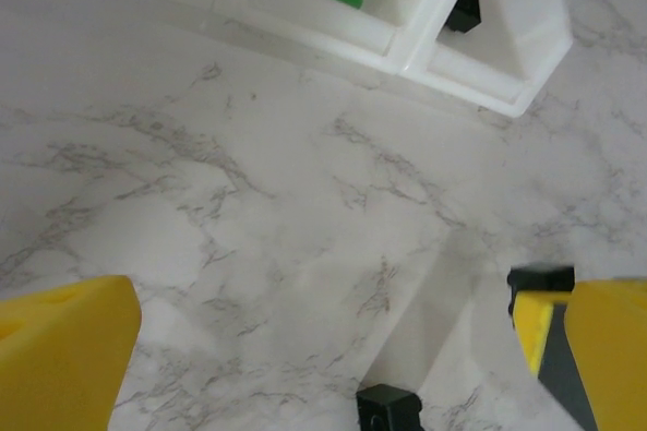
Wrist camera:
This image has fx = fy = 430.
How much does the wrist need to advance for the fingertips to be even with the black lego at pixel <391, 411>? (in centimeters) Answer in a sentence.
Along the tool axis, the black lego at pixel <391, 411> sits beyond the tool tip by 5.7 cm.
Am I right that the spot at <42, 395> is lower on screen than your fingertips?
Yes.
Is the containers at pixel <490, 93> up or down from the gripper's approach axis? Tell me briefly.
Move down.
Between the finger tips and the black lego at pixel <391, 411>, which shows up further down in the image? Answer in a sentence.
In the image, the black lego at pixel <391, 411> appears further down.
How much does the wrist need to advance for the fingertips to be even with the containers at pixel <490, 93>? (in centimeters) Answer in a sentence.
Along the tool axis, the containers at pixel <490, 93> sits beyond the tool tip by 23.2 cm.
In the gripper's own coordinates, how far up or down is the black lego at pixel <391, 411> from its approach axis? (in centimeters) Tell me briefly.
Shift 14.0 cm down.
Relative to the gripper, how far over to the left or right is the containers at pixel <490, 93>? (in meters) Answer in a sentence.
The off-center distance of the containers at pixel <490, 93> from the gripper centerline is 0.099 m to the right.
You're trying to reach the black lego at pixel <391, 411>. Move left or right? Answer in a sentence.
The black lego at pixel <391, 411> lies to the gripper's right.
